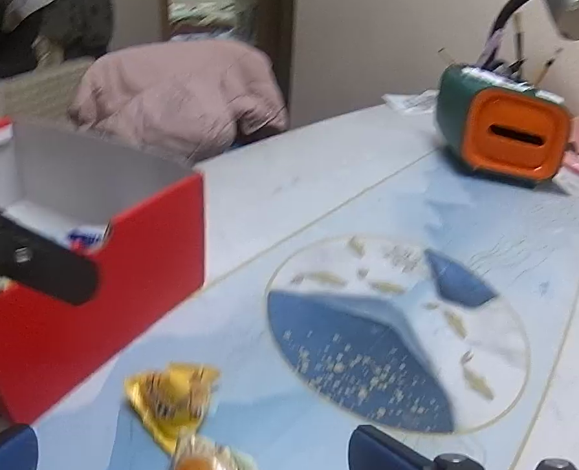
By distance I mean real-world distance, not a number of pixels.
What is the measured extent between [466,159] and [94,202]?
0.512 meters

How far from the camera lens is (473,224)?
57.0 cm

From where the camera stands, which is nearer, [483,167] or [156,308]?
[156,308]

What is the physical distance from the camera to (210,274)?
0.428 meters

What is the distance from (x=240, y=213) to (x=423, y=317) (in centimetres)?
22.6

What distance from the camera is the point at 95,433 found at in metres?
0.274

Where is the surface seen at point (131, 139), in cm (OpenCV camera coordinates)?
(-35.1, -22.6, 105.1)

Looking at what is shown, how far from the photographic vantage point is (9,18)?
1.940 m

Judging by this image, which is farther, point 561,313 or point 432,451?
point 561,313

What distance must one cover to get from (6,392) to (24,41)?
193.9cm

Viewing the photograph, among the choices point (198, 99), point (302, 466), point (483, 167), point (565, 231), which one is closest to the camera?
point (302, 466)

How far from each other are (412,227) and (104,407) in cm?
38.4

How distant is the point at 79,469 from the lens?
0.249 m

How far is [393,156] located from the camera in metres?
0.718

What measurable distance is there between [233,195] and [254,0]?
2.806 m

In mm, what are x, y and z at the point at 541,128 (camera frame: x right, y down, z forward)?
(384, -171, 648)

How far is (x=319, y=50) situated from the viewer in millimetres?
1356

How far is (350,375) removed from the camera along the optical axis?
347mm

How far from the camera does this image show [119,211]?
0.435m

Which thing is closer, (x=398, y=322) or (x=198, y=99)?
(x=398, y=322)

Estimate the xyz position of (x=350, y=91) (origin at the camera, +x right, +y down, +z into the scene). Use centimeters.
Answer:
(18.6, -41.5, 134.6)

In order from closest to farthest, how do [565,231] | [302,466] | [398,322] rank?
[302,466] < [398,322] < [565,231]

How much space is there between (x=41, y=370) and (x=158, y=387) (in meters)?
0.078
